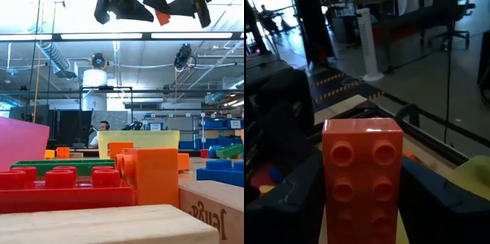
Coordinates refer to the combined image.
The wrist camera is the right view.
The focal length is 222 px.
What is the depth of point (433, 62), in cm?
320.3
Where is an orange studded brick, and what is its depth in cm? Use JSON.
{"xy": [362, 172], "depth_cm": 8.9}
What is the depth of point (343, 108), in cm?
81.4
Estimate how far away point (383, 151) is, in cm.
8.6
